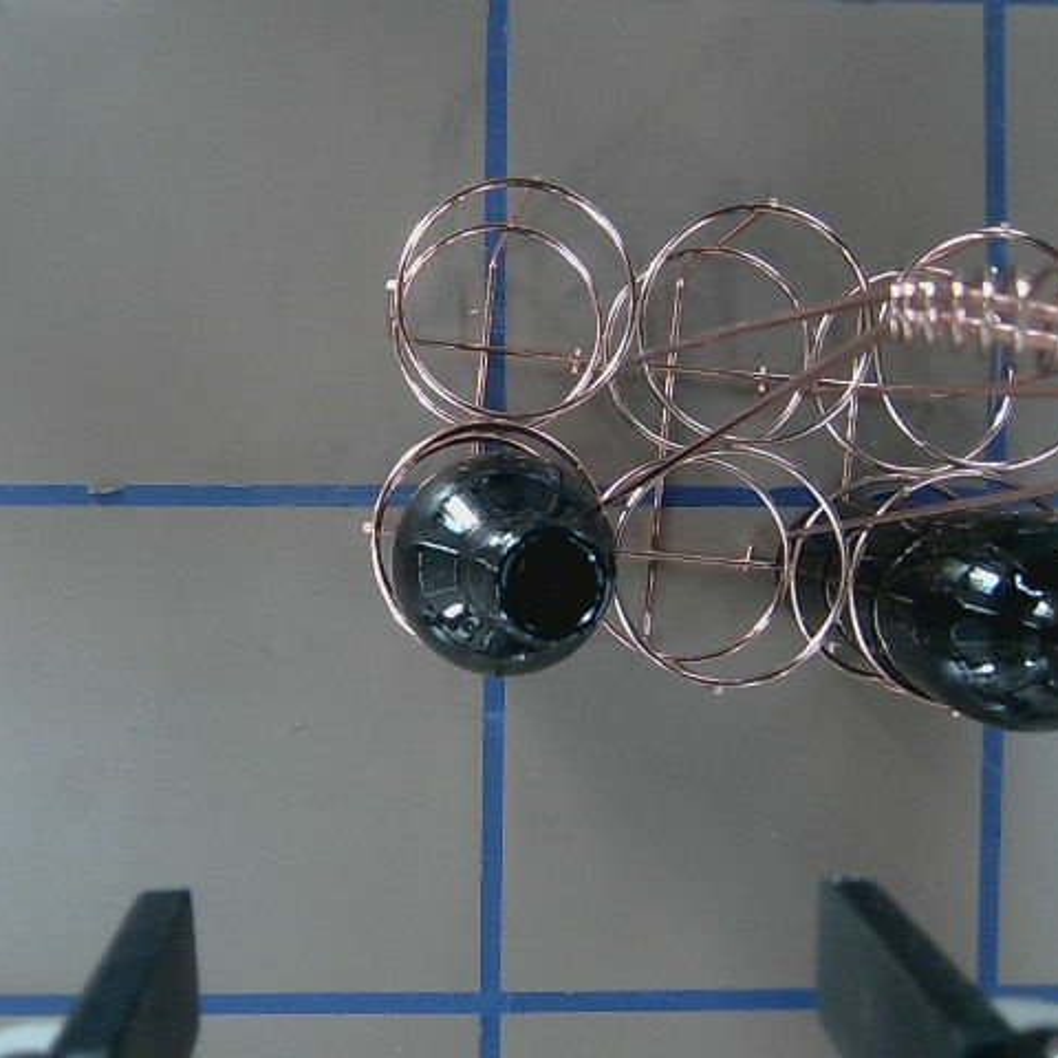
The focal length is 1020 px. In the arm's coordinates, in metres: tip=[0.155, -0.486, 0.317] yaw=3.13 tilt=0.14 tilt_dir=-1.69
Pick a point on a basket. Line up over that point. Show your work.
Basket: at (748, 444)
Where the gripper would land: (444, 682)
Offset right in the image ≈ 0.137 m
Offset up in the image ≈ 0.106 m
Image right, in the arm's axes = (cos(yaw), sin(yaw)) = (cos(3.13), sin(3.13)) = (-1.000, 0.012)
Image up, in the arm's axes = (-sin(yaw), cos(yaw)) = (-0.012, -1.000)
Move = offset right × image right + offset up × image up = 0.137 × (-1.000, 0.012) + 0.106 × (-0.012, -1.000) = (-0.138, -0.104) m
Target = tip + move = (0.155, -0.486) + (-0.138, -0.104) = (0.017, -0.590) m
Distance to move = √((-0.138)² + (-0.104)²) = 0.173 m
Lined up to begin with (within 0.02 m)? 0.173 ≥ 0.02, so no
